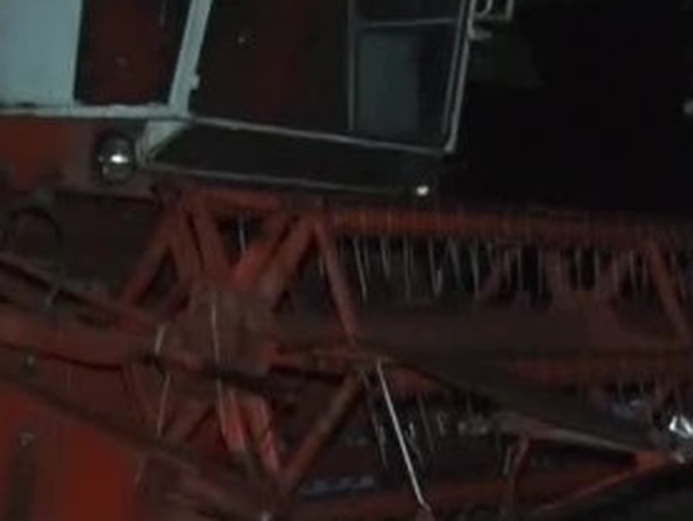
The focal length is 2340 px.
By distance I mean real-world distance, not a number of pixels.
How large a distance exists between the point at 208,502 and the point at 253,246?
2.54ft

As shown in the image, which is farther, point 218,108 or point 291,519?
point 218,108

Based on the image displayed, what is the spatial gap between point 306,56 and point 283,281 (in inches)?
86.5

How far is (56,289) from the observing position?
24.5 feet

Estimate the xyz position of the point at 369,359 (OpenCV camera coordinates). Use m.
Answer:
(0.07, 0.29, 6.90)

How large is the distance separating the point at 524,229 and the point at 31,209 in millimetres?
1660

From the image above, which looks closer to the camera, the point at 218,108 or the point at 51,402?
the point at 51,402

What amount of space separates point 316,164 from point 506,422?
1830 mm

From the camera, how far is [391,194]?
30.1 feet

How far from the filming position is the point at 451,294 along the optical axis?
835cm

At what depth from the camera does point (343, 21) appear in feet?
30.2

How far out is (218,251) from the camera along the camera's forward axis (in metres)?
7.04

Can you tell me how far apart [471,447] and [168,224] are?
165 cm

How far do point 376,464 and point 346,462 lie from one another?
4.6 inches

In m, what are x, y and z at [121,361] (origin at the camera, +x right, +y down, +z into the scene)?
(-0.69, 0.31, 7.16)

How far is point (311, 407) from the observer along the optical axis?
7.49 m

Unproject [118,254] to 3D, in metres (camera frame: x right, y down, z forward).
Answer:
(-0.80, -0.02, 8.22)

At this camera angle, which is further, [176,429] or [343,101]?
[343,101]

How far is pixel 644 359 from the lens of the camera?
788 centimetres

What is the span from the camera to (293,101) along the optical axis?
9047 millimetres

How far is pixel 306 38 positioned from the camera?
9.06 m
